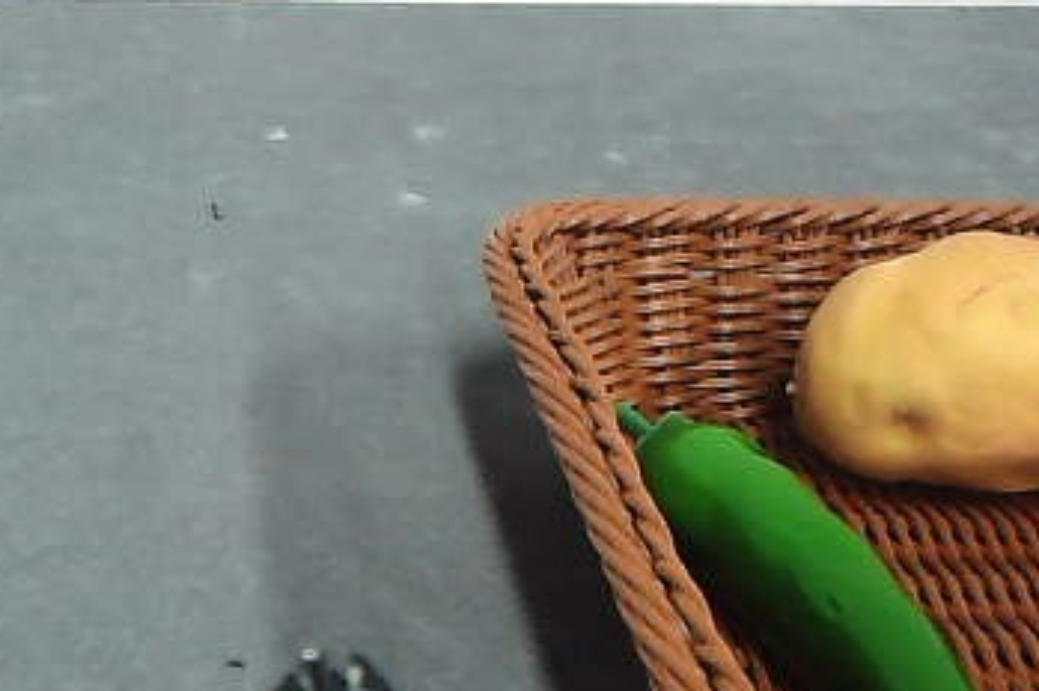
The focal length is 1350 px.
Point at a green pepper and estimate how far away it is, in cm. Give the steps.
Position in the image: (811, 591)
Endpoints: (796, 689), (923, 612)
Size in the image = √((923 − 796)² + (689 − 612)²) = 149 px
Physical size ≈ 3.0 cm
Depth = focal length × physical size / size in the image = 1350 × 3.0 / 149 = 27.2 cm
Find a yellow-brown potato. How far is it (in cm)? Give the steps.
Position in the image: (983, 358)
Endpoints: (979, 488), (1004, 236)
Size in the image = √((1004 − 979)² + (488 − 236)²) = 253 px
Physical size ≈ 6.3 cm
Depth = focal length × physical size / size in the image = 1350 × 6.3 / 253 = 33.6 cm
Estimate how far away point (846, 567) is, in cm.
27.3
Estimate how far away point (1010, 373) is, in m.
0.312
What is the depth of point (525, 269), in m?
0.330
